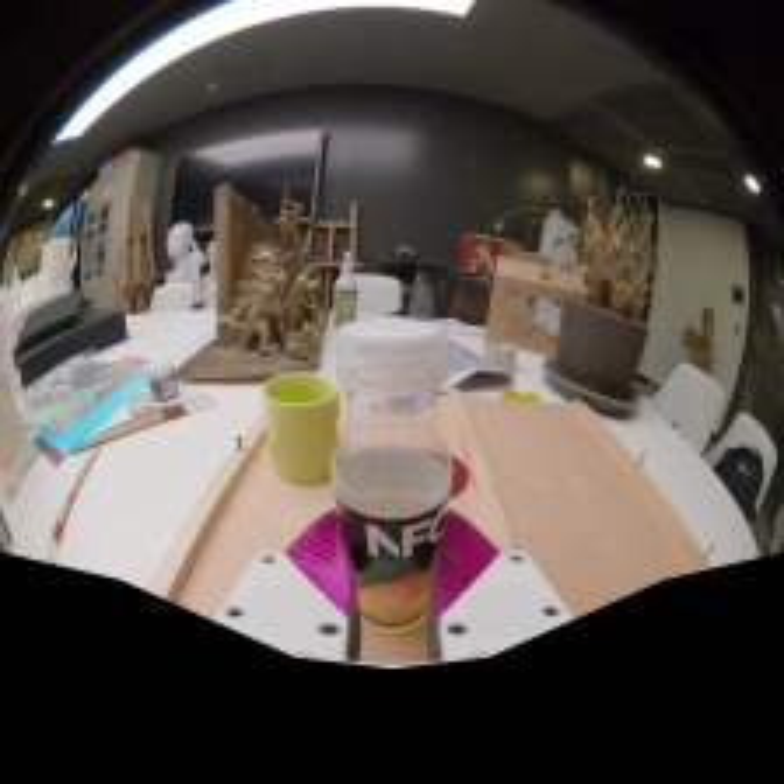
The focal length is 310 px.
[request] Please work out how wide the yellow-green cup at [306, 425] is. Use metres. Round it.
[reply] I'd put it at 0.07 m.
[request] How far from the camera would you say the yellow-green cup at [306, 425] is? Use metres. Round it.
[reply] Approximately 0.27 m.
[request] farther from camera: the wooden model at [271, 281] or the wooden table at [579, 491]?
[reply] The wooden model is further away.
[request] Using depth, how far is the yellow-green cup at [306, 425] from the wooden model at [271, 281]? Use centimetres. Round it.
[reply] 38 cm
